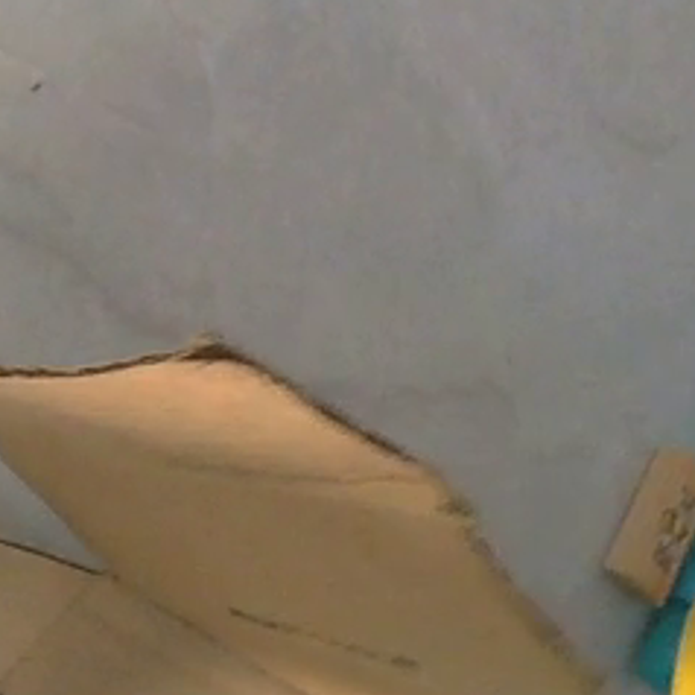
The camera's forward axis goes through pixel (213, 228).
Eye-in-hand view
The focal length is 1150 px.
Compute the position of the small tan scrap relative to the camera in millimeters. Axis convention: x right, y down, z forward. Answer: 188, 125, 481
